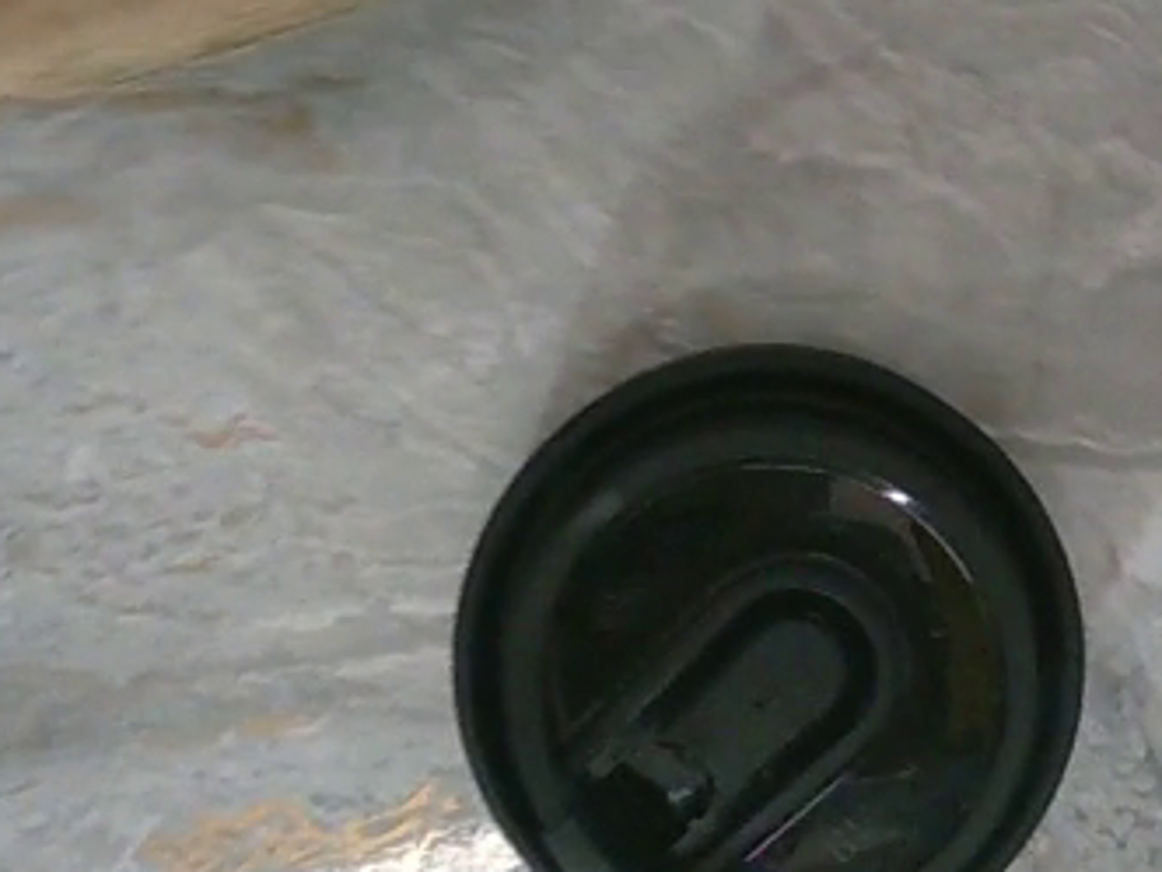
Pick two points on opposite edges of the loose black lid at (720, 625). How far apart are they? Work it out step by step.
Real size ≈ 8.7 cm
Endpoints: (520, 475), (1019, 849)
Size in pixels = √((1019 - 520)² + (849 - 475)²) = 624 px
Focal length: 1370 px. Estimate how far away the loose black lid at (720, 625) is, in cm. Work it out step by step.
Depth = focal length · real size / size in pixels = 1370 · 8.7 / 624 = 19.1 cm
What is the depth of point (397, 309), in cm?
20.8
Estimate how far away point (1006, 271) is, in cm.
20.6
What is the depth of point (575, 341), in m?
0.208
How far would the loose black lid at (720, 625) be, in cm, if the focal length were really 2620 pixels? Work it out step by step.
Depth = focal length · real size / size in pixels = 2620 · 8.7 / 624 = 36.5 cm
